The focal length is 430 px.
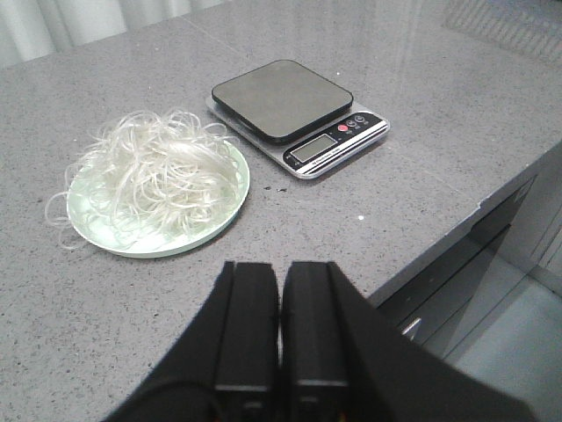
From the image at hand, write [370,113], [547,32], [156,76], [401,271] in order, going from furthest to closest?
1. [547,32]
2. [156,76]
3. [370,113]
4. [401,271]

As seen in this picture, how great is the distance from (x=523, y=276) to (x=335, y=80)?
46.81 inches

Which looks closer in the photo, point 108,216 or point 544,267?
point 108,216

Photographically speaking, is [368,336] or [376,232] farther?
[376,232]

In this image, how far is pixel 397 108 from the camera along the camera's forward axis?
57.6 centimetres

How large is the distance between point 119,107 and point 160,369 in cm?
57.3

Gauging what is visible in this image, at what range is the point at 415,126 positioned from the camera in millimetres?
547

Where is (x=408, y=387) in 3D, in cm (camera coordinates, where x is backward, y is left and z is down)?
(-6.6, -1.9, 3.0)

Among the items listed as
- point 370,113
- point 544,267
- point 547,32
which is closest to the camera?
point 370,113

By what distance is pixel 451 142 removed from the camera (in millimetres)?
521

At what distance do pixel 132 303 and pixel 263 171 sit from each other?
19.8 cm

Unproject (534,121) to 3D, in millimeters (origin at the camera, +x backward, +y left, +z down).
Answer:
(-549, -319, -88)

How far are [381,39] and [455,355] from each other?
985 millimetres

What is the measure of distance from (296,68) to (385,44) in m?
0.21

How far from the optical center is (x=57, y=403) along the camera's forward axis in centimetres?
31.2

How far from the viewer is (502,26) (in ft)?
2.46

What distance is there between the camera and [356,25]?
76.8 cm

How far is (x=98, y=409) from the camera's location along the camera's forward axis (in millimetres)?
309

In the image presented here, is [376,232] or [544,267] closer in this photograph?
[376,232]

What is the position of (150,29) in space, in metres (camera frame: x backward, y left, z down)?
(-0.774, 0.234, -0.289)

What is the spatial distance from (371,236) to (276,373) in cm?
35.2

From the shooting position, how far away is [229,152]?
0.48 metres

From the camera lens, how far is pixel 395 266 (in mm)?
391
